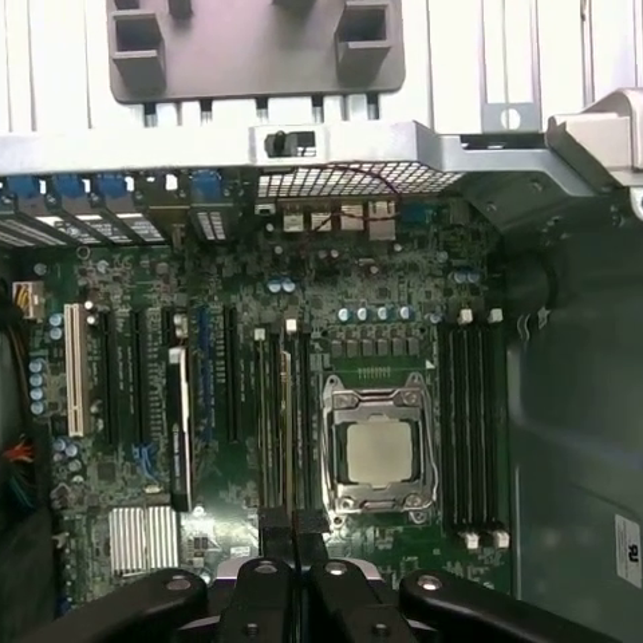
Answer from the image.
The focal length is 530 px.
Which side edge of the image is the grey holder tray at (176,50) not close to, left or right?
right
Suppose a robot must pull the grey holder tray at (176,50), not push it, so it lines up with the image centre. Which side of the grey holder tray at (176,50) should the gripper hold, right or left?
right
